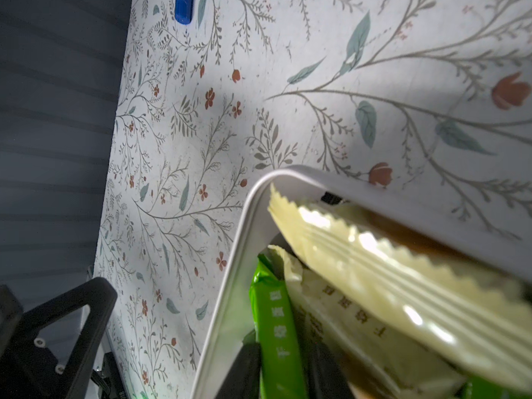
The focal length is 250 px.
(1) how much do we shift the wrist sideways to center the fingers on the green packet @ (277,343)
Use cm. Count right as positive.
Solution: -0.3
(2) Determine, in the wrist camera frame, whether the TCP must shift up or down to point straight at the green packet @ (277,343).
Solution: up
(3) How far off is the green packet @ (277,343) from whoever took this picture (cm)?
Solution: 8.7
